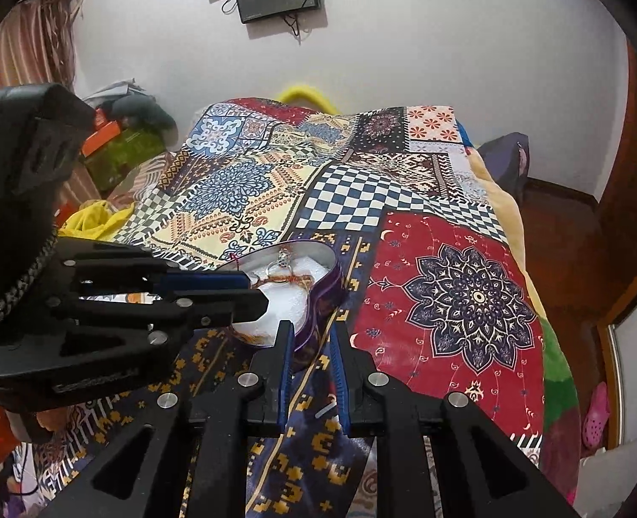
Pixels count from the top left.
the depth at point [150, 206]?
[1] 27.4 cm
[2] 124.8 cm
[3] 75.3 cm
[4] 45.5 cm
[4]
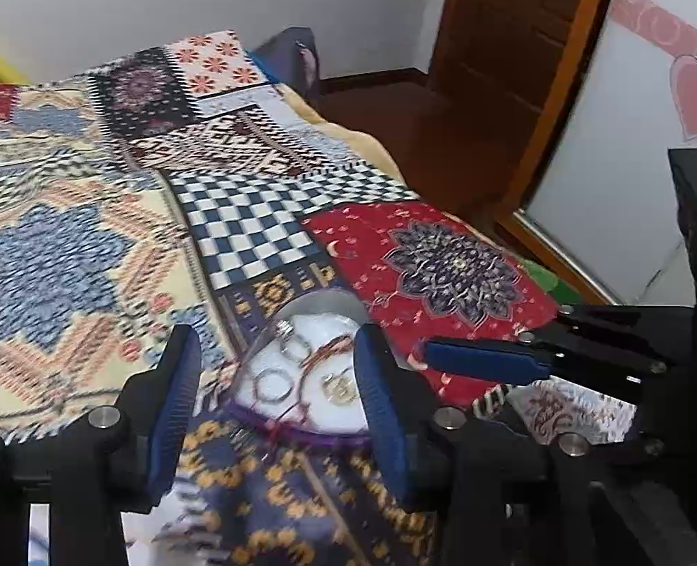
the depth at point [291, 215]?
[1] 35.5 cm
[2] 58.6 cm
[3] 96.8 cm
[4] 21.5 cm
[1]
